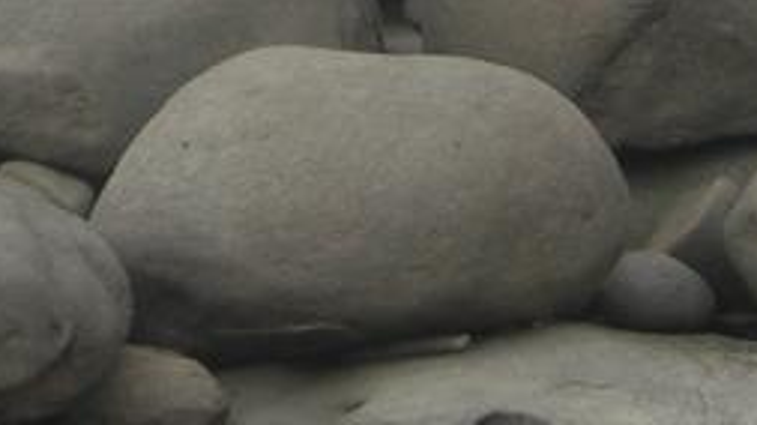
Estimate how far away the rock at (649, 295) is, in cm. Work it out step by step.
Endpoints: (596, 304), (717, 304)
True size ≈ 21.6 cm
Size in the image = 717 - 596 = 121 px
Focal length ≈ 5980 px
Depth = focal length * true size / size in the image = 5980 * 21.6 / 121 = 1067.5 cm
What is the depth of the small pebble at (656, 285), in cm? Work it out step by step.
Endpoints: (596, 304), (717, 304)
True size ≈ 21.6 cm
Size in the image = 717 - 596 = 121 px
Depth = focal length * true size / size in the image = 5980 * 21.6 / 121 = 1067.5 cm
